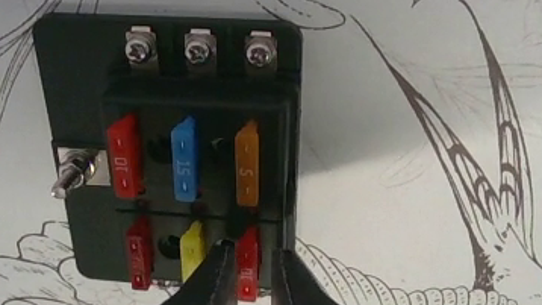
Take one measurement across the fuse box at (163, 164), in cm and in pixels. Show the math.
Actual size ≈ 7.2 cm
Edge pixels: (159, 282), (168, 17)
Size in pixels = sqrt((168 - 159)^2 + (282 - 17)^2) = 265 px
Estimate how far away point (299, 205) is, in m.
0.176
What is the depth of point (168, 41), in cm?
14.9
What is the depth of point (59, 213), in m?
0.189
